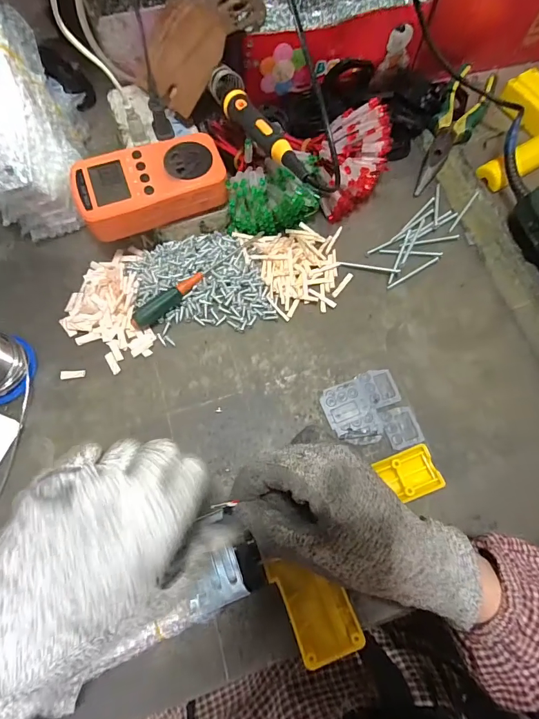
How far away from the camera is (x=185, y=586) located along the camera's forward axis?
0.21m

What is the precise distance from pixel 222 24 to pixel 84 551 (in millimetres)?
435

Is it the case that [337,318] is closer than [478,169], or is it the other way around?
[337,318]

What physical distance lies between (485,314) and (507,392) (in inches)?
3.02

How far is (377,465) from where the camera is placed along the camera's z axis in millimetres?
297

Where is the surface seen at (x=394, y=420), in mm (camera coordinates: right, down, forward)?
(109, 53, 331)

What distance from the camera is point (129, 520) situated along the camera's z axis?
0.18 meters

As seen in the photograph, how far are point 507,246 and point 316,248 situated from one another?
0.20 m

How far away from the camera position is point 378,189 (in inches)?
16.31

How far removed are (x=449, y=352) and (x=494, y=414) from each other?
2.57 inches

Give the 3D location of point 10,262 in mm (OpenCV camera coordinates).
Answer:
(-252, -94, 376)

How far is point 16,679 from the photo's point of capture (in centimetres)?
16.5

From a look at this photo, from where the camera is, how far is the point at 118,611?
0.601 ft

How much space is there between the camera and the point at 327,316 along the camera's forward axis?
1.195ft

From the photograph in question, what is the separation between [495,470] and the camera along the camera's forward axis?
1.044 ft

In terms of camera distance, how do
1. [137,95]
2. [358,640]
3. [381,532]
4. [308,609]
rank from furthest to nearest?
[137,95] > [308,609] > [358,640] > [381,532]

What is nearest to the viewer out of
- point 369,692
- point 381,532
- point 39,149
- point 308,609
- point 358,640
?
point 381,532

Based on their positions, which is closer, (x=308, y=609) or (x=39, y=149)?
(x=308, y=609)

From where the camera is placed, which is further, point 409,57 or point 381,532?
point 409,57

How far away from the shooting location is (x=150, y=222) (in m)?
0.34

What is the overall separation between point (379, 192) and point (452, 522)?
33.0 cm

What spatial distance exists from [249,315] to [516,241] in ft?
0.94

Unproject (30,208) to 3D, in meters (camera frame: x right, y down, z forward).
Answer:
(-0.214, -0.136, 0.347)
